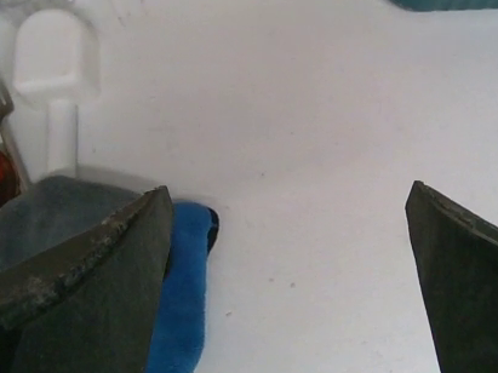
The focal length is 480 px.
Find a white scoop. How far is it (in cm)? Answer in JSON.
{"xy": [56, 46], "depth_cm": 41.3}
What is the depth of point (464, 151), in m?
0.401
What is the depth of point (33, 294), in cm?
7.0
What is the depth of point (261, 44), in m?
0.449
